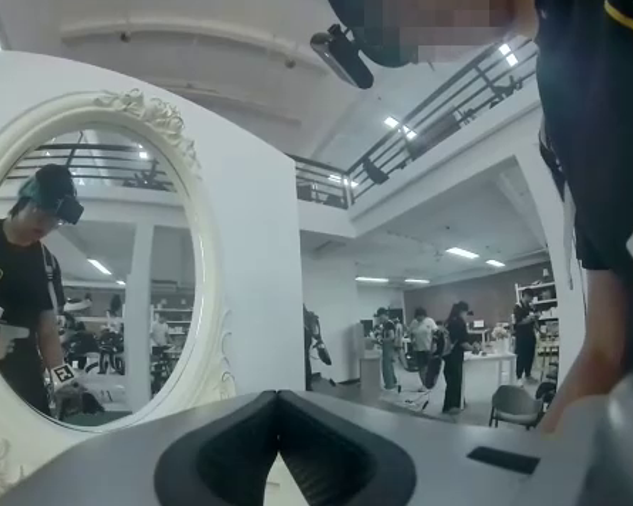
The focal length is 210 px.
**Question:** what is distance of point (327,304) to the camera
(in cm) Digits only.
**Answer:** 426.8

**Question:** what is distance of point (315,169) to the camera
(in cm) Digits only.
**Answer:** 383.5

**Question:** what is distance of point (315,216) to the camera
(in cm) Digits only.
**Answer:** 334.3

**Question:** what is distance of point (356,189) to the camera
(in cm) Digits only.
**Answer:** 401.5

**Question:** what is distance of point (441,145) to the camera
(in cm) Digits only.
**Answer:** 233.3

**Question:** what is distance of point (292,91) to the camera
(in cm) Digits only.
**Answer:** 418.4

